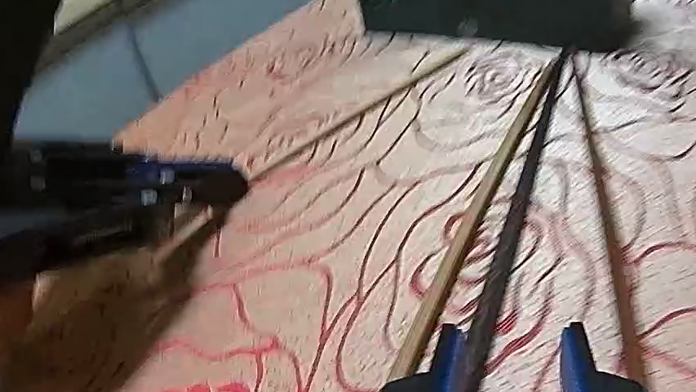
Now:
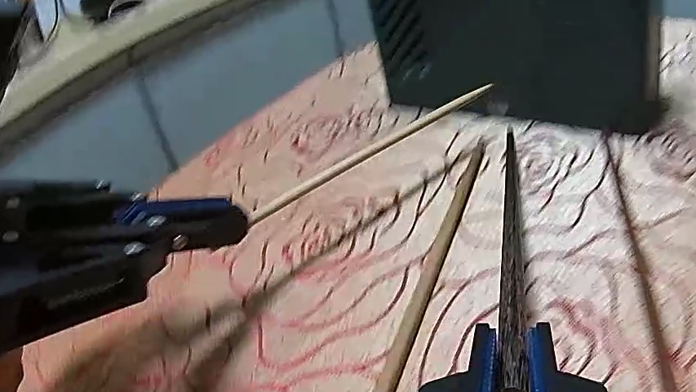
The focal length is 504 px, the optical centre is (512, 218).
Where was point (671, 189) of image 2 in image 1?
[634, 99]
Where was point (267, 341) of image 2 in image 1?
[223, 242]
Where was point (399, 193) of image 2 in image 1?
[362, 107]
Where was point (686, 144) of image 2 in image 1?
[654, 62]
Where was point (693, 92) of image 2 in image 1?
[667, 17]
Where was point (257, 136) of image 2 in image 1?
[235, 67]
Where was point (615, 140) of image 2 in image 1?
[582, 57]
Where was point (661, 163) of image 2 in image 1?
[626, 77]
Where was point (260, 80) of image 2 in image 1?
[248, 26]
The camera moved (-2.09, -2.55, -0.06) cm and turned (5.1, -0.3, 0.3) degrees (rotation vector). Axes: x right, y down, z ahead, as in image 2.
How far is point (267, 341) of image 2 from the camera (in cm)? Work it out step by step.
Match in image 1: (223, 242)
Lens distortion: too large to triangulate
Depth ≈ 20.5 cm
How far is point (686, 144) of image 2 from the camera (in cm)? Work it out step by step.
Match in image 1: (654, 62)
Lens distortion: too large to triangulate
Depth ≈ 31.1 cm
